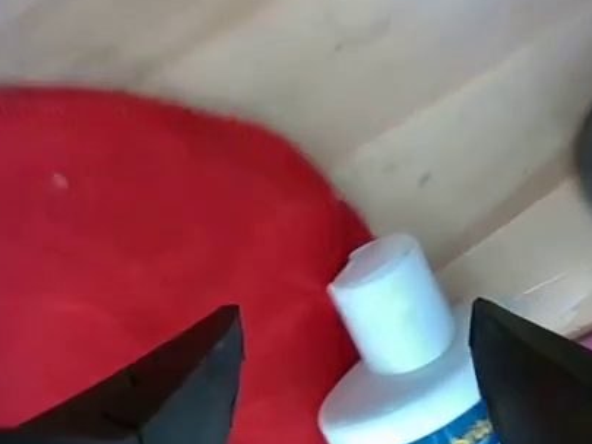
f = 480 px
Prompt: I'm trying to aim at the white bottle — tell me the sideways and up/down shift.
Response: right by 1 cm; down by 3 cm

